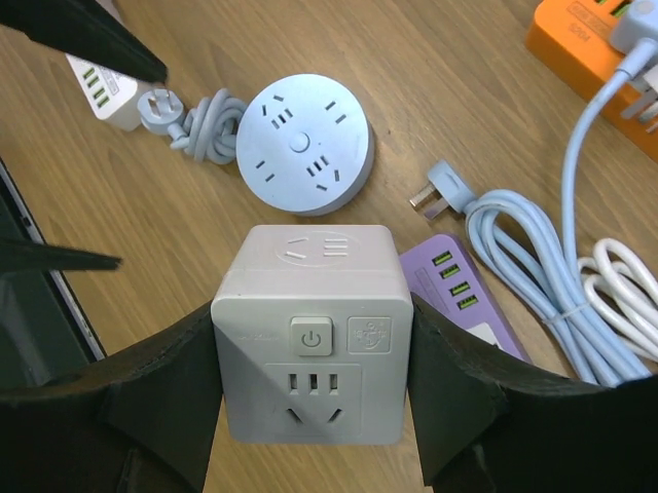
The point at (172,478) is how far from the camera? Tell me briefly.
9.3 cm, roughly.

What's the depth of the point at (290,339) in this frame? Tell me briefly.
11.8 cm.

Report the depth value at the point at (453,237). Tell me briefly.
Around 26.0 cm.

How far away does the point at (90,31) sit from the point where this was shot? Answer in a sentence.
It's about 15.5 cm away.

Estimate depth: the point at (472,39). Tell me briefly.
Estimated at 29.0 cm.

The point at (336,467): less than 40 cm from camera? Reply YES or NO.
YES.

